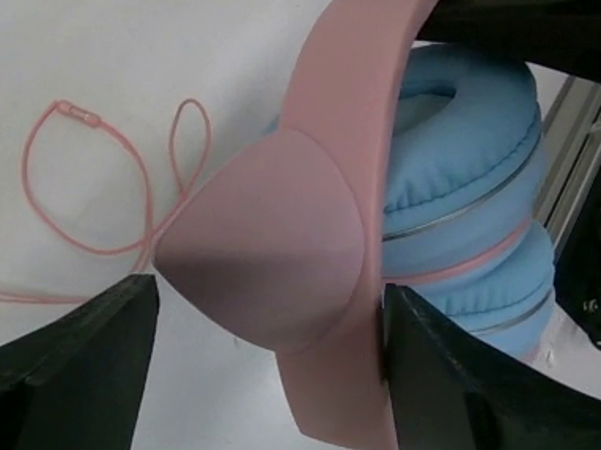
Input: Measure how far point (x=291, y=214) and point (x=131, y=266) are from each other. Measure in cm. Reply in plain English.
Output: Somewhere around 24.9 centimetres.
Input: Roughly how far is point (x=403, y=356) from point (x=586, y=376) in the actual scene? Measure in cm. Reply in plain English.
Output: Roughly 44.3 centimetres in a straight line.
Input: Can you see whether point (x=586, y=376) or point (x=291, y=214) is farther from the camera? Reply in plain English.
Output: It's point (x=586, y=376).
